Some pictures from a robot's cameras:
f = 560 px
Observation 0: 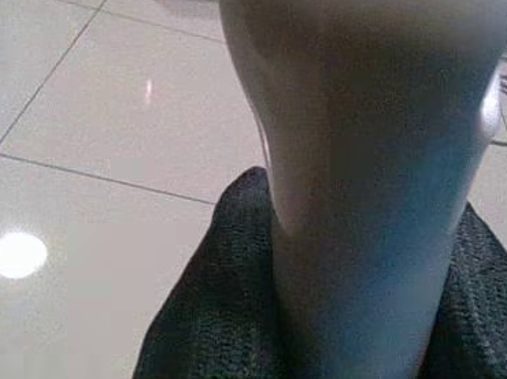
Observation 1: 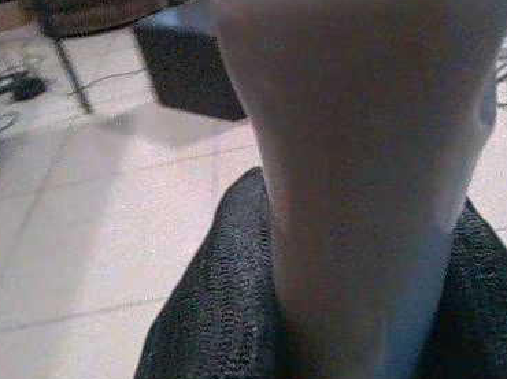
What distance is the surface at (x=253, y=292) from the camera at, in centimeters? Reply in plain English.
Roughly 6.2 centimeters from the viewpoint.

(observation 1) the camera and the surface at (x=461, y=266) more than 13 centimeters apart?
no

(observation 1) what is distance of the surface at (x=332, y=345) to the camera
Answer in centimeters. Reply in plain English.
The depth is 6.2 centimeters.

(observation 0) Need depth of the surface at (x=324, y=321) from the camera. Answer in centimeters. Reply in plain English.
About 6.1 centimeters.

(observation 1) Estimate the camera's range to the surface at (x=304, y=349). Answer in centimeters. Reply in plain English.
Roughly 6.4 centimeters.

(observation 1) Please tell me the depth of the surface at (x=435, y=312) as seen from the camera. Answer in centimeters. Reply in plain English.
It's roughly 6.3 centimeters from the lens.

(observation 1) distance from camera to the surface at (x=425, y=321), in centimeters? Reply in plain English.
It's roughly 6.2 centimeters from the lens.

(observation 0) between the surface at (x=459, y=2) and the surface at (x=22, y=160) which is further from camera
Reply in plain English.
I'd go with the surface at (x=22, y=160).

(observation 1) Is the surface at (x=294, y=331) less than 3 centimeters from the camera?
no

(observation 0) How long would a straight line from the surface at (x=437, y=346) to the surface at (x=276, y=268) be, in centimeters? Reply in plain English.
2.1 centimeters

